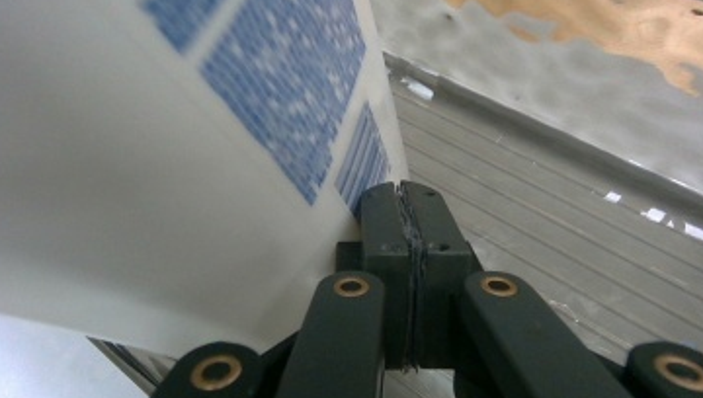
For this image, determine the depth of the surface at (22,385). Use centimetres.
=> 16.2 centimetres
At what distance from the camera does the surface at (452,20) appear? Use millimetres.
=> 165 millimetres
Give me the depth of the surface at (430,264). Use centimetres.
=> 8.0 centimetres
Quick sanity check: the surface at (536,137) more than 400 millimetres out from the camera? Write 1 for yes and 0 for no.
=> 0
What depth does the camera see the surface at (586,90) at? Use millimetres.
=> 153 millimetres
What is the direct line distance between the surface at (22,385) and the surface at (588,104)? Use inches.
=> 9.4 inches
